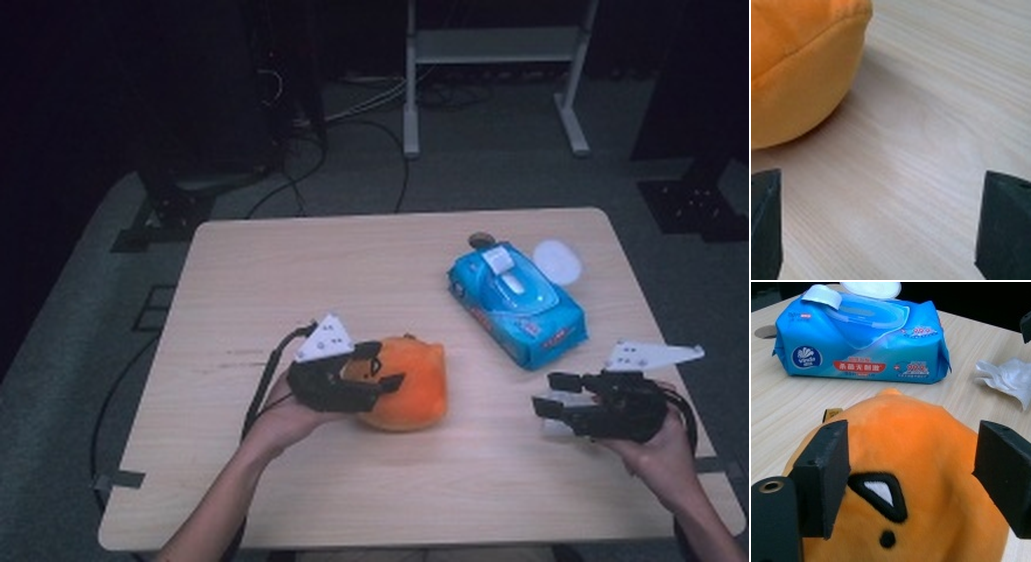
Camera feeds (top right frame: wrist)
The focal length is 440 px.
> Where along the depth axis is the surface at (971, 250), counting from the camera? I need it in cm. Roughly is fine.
20
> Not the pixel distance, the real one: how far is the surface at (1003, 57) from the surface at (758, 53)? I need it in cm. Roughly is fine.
16
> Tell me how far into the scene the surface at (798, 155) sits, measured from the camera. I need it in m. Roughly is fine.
0.25
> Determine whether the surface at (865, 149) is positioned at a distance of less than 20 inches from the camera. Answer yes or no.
yes
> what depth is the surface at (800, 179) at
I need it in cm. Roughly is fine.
24
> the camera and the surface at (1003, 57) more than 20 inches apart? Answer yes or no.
no
